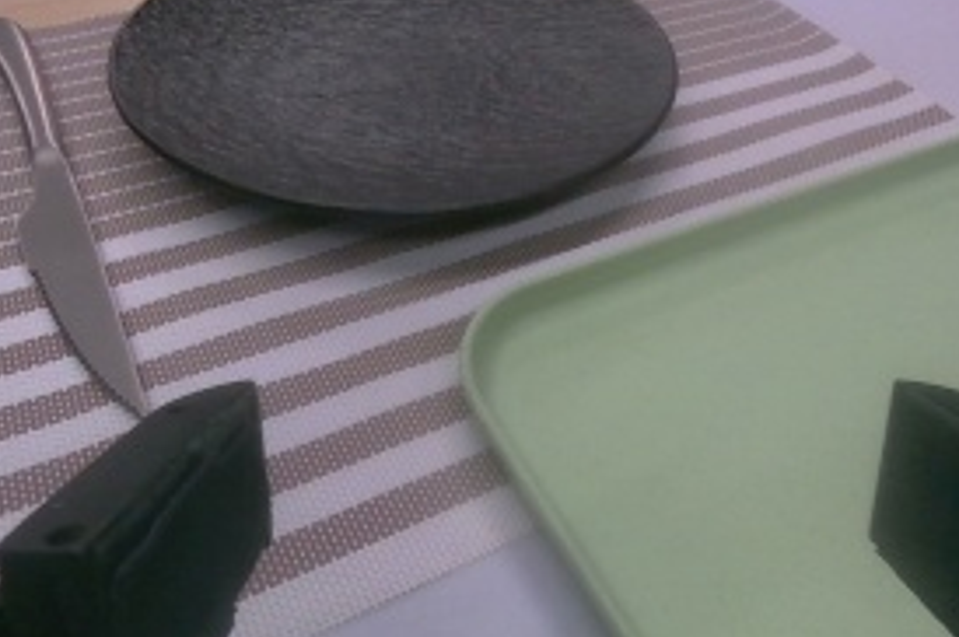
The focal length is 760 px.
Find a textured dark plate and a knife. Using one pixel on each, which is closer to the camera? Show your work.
Textured dark plate: pixel (393, 71), depth ~ 30.2 cm
Knife: pixel (61, 229), depth ~ 23.7 cm
Comparison: 23.7 < 30.2
Closer: knife
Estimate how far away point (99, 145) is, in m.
0.272
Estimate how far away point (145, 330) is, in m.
0.216
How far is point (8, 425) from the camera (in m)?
0.193
